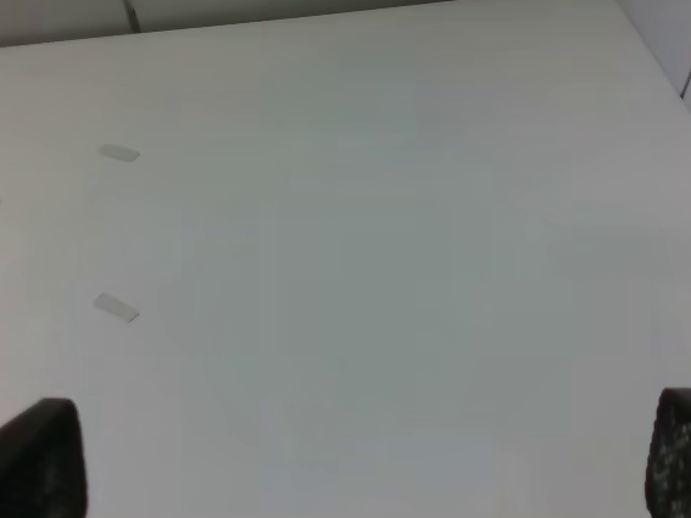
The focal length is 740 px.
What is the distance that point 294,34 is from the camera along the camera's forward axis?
0.661m

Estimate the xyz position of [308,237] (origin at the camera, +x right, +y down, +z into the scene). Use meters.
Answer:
(-0.025, -0.015, 0.503)

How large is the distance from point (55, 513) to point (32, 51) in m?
0.635

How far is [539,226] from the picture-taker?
1.659ft

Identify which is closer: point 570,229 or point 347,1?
point 570,229

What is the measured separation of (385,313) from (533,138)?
20.0 cm

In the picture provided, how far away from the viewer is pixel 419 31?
2.166ft

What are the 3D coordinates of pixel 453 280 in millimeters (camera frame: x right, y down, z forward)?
(70, 14, 477)

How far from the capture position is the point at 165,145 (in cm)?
56.8

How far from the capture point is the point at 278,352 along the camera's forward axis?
17.46 inches

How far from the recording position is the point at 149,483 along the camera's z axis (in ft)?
1.287

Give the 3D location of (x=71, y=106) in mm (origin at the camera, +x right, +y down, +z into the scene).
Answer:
(-221, -123, 601)

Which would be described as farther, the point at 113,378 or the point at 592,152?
the point at 592,152

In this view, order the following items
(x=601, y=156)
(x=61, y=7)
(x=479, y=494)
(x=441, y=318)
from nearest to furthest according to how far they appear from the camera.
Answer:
(x=479, y=494) → (x=441, y=318) → (x=601, y=156) → (x=61, y=7)

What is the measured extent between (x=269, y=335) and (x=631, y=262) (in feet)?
0.778

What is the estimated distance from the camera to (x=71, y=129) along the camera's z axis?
58.2 centimetres

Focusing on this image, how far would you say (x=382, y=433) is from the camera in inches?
16.07

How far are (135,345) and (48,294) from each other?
0.245 feet

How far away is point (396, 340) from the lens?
0.448 m

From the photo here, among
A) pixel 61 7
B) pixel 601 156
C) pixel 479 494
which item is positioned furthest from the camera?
pixel 61 7

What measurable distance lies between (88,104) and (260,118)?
0.464 feet

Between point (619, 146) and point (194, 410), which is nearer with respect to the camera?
point (194, 410)

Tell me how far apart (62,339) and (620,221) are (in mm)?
370
